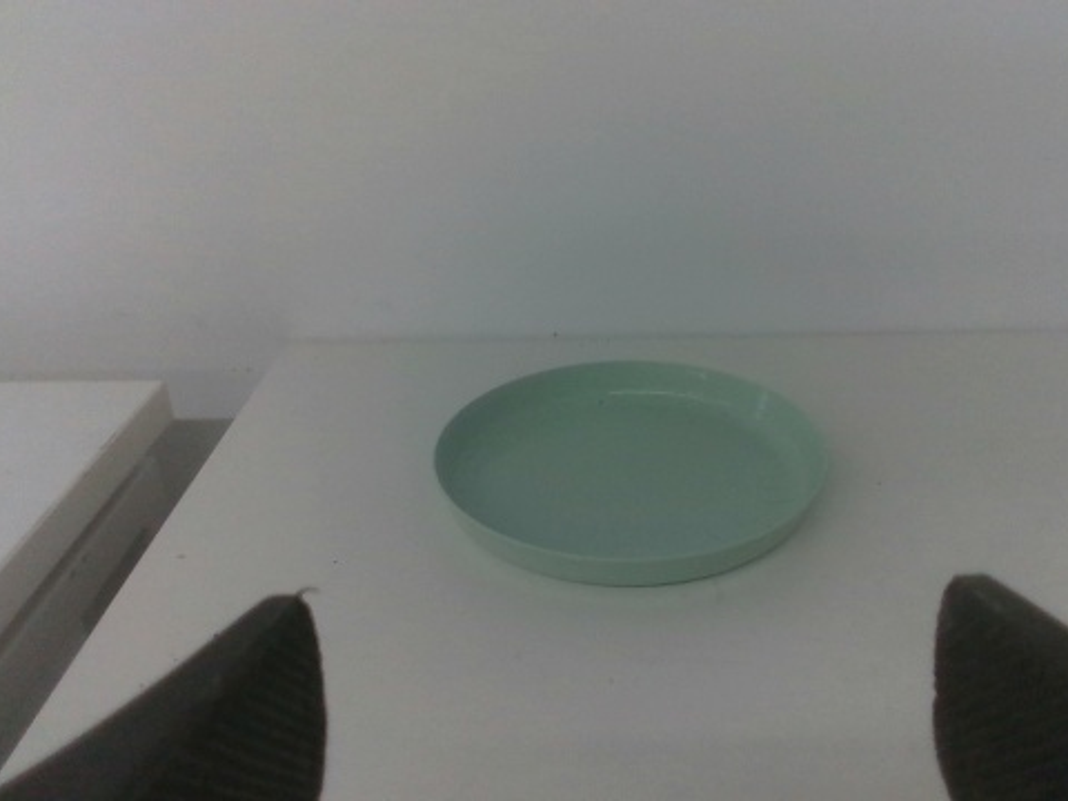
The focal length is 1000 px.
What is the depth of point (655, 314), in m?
0.63
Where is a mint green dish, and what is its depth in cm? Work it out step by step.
Position in the image: (633, 470)
Edges: (437, 473), (824, 473)
Apparent size = 824 − 437 = 387 px
Physical size ≈ 17.8 cm
Depth = focal length × physical size / apparent size = 1000 × 17.8 / 387 = 46.0 cm
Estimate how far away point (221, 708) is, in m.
0.09
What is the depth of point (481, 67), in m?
0.56
